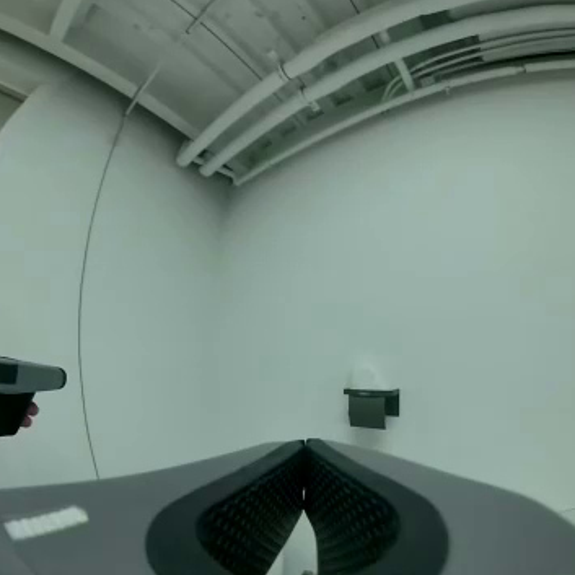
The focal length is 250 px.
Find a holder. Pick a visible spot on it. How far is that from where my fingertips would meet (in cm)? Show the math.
Where the fingertips would meet: at (295, 439), depth ≈ 10.7 cm
Holder: at (372, 406), depth ≈ 91.8 cm
Ahead = object depth - fingertip depth = 91.8 - 10.7 = 81.1 cm
Right of the fingertips ≈ 24.7 cm
Down from the fingertips ≈ 26.8 cm
Total distance = sqrt(ahead^2 + right^2 + down^2) = sqrt(81.1^2 + 24.7^2 + 26.8^2) = 88.9 cm
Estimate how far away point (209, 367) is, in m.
1.729
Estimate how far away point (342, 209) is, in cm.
131.2
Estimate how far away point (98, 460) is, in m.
1.092
